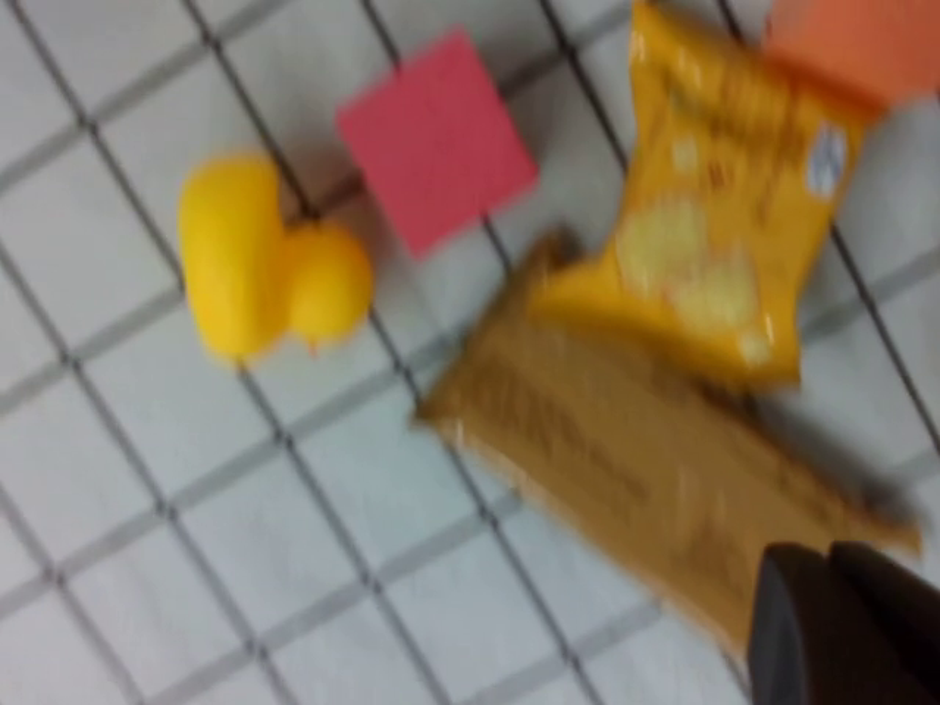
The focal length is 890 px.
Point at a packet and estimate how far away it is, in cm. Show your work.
Position in the image: (745, 160)
Endpoints: (660, 352), (760, 63)
Size in pixels = √((760 − 660)² + (352 − 63)²) = 306 px
Physical size ≈ 7.7 cm
Distance from the camera = focal length × physical size / size in pixels = 890 × 7.7 / 306 = 22.4 cm
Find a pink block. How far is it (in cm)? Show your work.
Position in the image: (435, 146)
Endpoints: (394, 74), (482, 213)
Size in pixels = √((482 − 394)² + (213 − 74)²) = 165 px
Physical size ≈ 3.9 cm
Distance from the camera = focal length × physical size / size in pixels = 890 × 3.9 / 165 = 21.0 cm
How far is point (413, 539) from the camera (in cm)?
27.0
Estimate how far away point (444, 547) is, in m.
0.271
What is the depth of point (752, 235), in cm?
22.9
